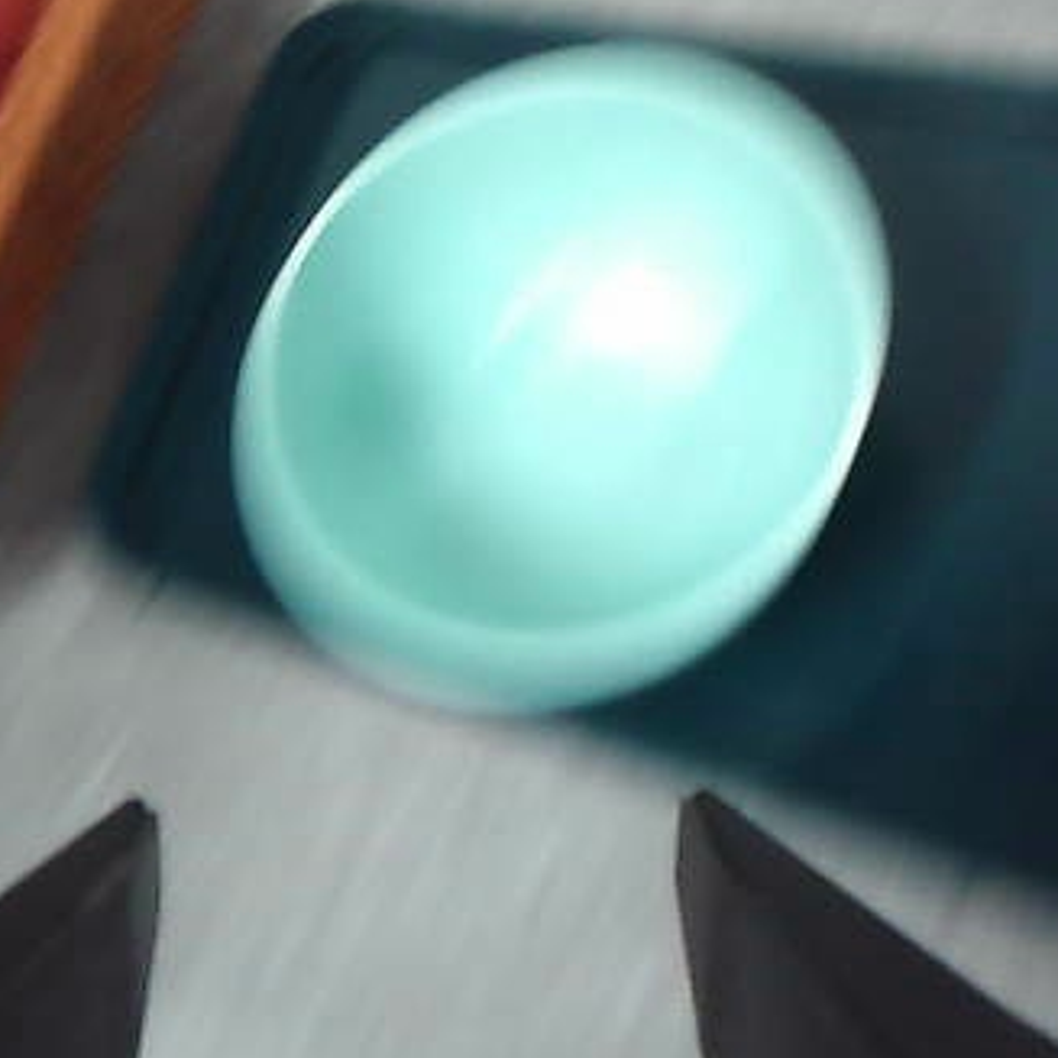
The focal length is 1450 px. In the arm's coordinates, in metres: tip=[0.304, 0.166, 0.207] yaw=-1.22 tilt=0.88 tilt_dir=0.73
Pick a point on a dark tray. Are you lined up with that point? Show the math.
Dark tray: at (1056, 651)
Spot straight below the gripper: (799, 1024)
Offset right in the picture ≈ 0.054 m
Offset up in the picture ≈ 0.064 m
Picture right, in the arm's axes = (cos(yaw), sin(yaw)) = (cos(-1.22), sin(-1.22)) = (0.344, -0.939)
Picture up, in the arm's axes = (-sin(yaw), cos(yaw)) = (0.939, 0.344)
Move = offset right * picture right + offset up * picture up = 0.054 * (0.344, -0.939) + 0.064 * (0.939, 0.344) = (0.079, -0.029) m
New position = tip + move = (0.304, 0.166) + (0.079, -0.029) = (0.383, 0.137) m
Distance to move = sqrt(0.079^2 + (-0.029)^2) = 0.084 m
Lined up (within 0.02 m)? 0.084 >= 0.02, so no
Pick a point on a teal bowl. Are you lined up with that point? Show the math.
Teal bowl: at (561, 370)
Spot straight below the gripper: (799, 1024)
Offset right in the picture ≈ -0.034 m
Offset up in the picture ≈ 0.136 m
Picture right, in the arm's axes = (cos(yaw), sin(yaw)) = (cos(-1.22), sin(-1.22)) = (0.344, -0.939)
Picture up, in the arm's axes = (-sin(yaw), cos(yaw)) = (0.939, 0.344)
Move = offset right * picture right + offset up * picture up = -0.034 * (0.344, -0.939) + 0.136 * (0.939, 0.344) = (0.116, 0.079) m
New position = tip + move = (0.304, 0.166) + (0.116, 0.079) = (0.420, 0.245) m
Distance to move = sqrt(0.116^2 + 0.079^2) = 0.140 m
Lined up (within 0.02 m)? 0.140 >= 0.02, so no
